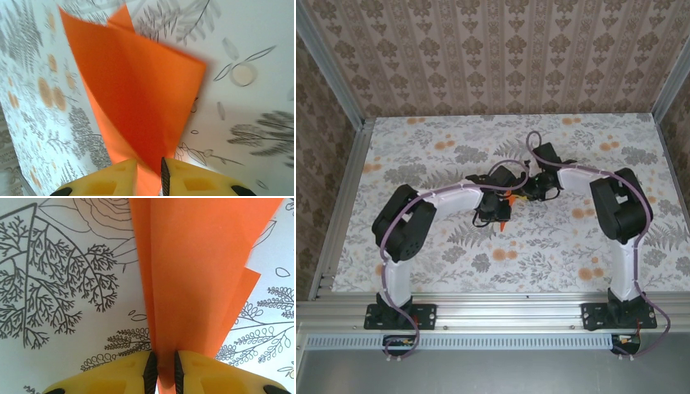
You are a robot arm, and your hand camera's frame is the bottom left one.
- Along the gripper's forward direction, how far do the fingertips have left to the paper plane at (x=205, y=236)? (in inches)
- 0.4 in
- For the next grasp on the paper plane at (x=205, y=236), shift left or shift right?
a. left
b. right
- b.
